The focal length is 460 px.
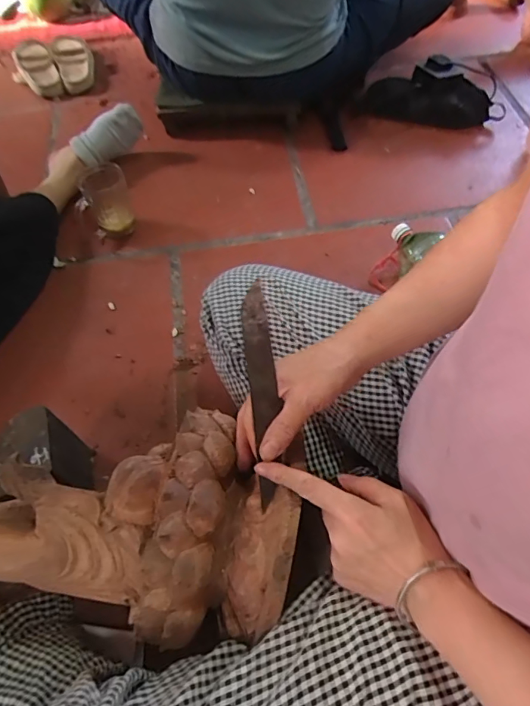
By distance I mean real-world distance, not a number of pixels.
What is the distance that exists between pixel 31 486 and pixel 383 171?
0.863 m

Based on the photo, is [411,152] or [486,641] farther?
[411,152]

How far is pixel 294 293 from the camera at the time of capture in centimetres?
55.1

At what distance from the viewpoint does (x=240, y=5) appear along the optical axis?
2.482 ft

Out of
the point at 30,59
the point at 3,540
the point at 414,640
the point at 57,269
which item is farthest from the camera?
the point at 30,59

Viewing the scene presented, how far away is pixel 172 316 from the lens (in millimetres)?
750

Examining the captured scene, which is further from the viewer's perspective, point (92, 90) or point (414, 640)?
point (92, 90)

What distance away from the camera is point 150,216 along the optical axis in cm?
85.9

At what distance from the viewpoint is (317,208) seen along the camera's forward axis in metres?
0.896

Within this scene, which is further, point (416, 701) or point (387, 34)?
point (387, 34)

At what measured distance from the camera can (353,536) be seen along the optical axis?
343mm

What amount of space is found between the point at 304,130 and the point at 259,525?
2.839ft

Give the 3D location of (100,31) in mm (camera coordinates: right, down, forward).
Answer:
(-425, -829, 1189)

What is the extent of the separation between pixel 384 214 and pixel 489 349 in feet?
2.336

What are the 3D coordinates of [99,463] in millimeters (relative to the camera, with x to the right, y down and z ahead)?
(-224, 150, 624)

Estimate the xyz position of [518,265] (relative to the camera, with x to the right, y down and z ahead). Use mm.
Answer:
(134, -46, 243)

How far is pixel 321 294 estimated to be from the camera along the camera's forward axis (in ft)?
1.790

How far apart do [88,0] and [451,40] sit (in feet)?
3.236

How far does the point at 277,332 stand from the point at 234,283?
11.0cm

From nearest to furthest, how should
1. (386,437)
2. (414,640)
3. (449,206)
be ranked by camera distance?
(414,640) < (386,437) < (449,206)

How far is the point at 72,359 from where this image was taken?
2.295 feet

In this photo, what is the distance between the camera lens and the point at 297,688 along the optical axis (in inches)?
12.42

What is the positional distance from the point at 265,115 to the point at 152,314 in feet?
1.658
